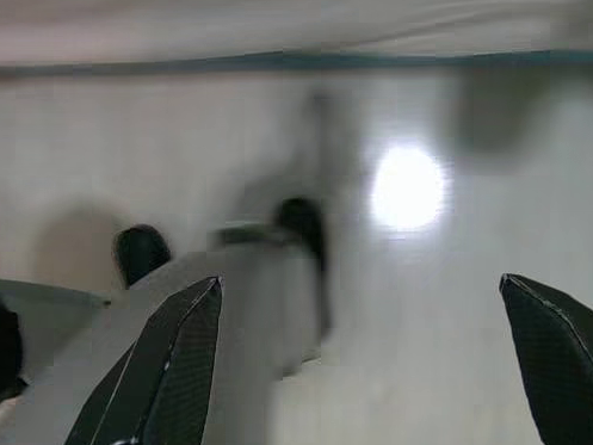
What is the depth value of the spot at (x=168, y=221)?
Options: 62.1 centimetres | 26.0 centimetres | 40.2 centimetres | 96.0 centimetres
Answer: 62.1 centimetres
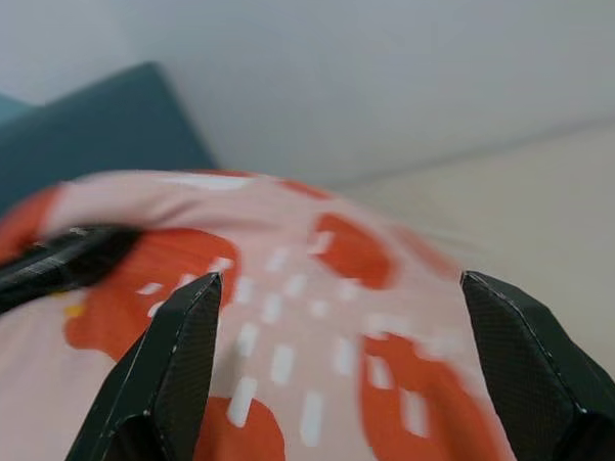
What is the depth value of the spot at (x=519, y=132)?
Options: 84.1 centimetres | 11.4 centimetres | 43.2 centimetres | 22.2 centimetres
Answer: 84.1 centimetres
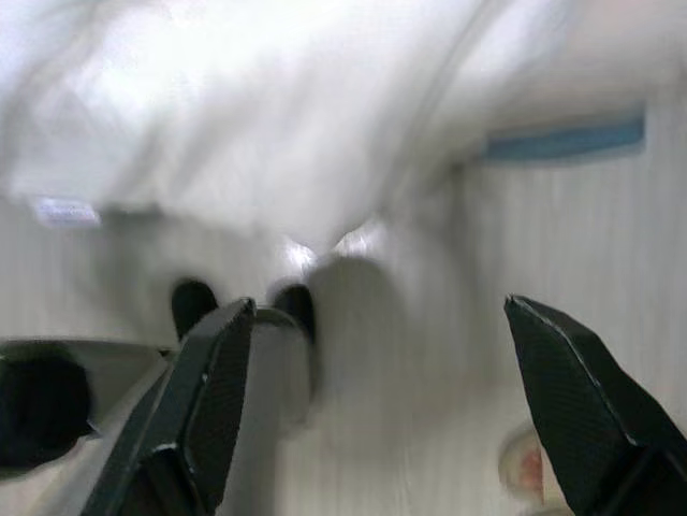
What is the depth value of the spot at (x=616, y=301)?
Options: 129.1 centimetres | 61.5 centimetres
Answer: 61.5 centimetres
